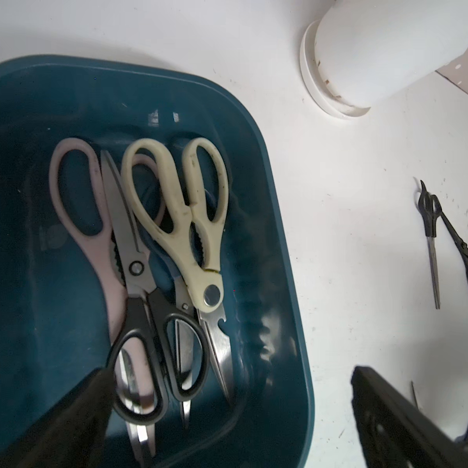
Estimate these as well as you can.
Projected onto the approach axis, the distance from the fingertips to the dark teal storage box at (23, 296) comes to 0.060 meters.
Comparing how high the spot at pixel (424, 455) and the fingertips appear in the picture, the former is lower.
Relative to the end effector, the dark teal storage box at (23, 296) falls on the left.
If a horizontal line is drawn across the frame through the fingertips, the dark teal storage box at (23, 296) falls above it.
